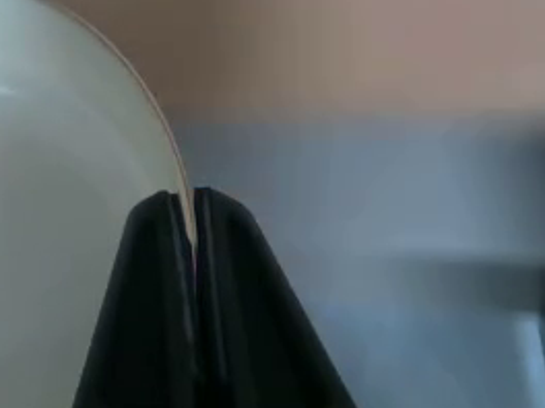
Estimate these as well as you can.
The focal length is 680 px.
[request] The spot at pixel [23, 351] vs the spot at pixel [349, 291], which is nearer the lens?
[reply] spot at pixel [23, 351]
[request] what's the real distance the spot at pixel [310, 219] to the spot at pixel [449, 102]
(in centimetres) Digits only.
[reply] 37.4
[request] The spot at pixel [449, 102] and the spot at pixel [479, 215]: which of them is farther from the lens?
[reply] spot at pixel [479, 215]
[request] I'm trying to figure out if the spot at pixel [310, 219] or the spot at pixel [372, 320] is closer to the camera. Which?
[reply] spot at pixel [310, 219]
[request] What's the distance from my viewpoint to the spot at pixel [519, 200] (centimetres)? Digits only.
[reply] 51.3
